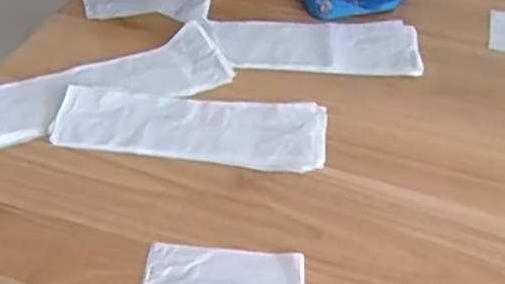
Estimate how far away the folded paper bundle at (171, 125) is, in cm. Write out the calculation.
Opposite edges: (54, 119), (325, 140)
Physical size ≈ 26.6 cm
Size in pixels = √((325 - 54)² + (140 - 119)²) = 272 px
Focal length ≈ 680 px
Depth = focal length · physical size / size in pixels = 680 · 26.6 / 272 = 66.5 cm
